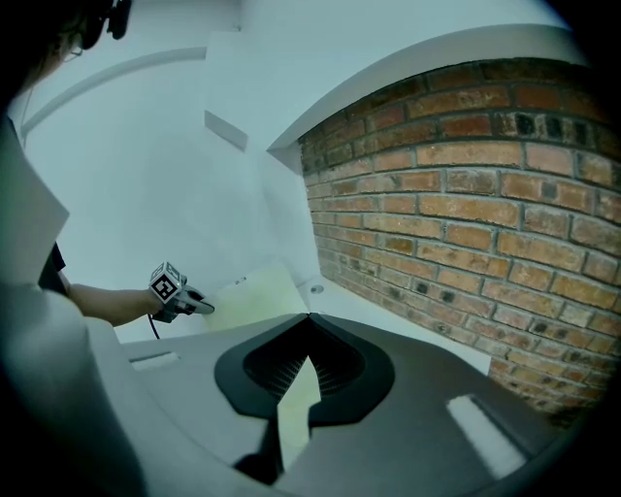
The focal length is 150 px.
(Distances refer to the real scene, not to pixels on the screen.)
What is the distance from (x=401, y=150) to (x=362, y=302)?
1.775 ft

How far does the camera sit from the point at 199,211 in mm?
565

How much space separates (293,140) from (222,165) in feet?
1.169

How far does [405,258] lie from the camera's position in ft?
1.253

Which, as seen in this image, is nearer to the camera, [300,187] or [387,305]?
[387,305]

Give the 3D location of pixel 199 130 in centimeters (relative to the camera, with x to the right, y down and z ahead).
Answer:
(-51.9, -52.8, 47.6)

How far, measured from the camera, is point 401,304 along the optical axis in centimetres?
43.2

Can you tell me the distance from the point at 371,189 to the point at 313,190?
28.5cm

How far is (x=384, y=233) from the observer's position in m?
0.415

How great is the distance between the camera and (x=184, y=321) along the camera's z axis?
556mm

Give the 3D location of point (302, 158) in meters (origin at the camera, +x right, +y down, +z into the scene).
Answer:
(-0.039, -0.385, 0.606)

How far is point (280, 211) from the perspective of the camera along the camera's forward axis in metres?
0.635

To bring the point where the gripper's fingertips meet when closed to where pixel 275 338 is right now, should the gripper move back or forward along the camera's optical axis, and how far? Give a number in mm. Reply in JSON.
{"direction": "back", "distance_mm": 35}

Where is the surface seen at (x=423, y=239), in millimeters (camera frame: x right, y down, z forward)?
(290, -12, 322)

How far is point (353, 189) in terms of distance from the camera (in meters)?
0.454

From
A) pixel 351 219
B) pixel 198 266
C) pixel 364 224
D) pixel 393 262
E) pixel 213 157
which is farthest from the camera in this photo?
pixel 198 266

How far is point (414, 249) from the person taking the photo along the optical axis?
1.147 feet

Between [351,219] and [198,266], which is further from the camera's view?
[198,266]

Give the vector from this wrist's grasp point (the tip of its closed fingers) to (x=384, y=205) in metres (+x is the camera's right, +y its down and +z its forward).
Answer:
(0.218, -0.163, 0.278)

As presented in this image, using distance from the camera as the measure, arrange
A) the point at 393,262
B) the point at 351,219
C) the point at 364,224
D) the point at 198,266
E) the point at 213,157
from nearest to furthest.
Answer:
the point at 393,262 → the point at 364,224 → the point at 351,219 → the point at 213,157 → the point at 198,266

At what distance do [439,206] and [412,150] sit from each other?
0.143m

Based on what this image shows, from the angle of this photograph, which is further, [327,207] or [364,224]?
[327,207]

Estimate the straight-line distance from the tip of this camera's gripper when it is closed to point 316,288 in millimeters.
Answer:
621

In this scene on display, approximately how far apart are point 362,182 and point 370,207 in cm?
7.9

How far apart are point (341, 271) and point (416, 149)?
0.533 metres

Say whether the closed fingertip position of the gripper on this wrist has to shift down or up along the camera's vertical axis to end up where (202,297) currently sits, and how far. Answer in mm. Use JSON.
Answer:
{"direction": "down", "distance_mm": 117}

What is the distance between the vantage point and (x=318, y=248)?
29.23 inches
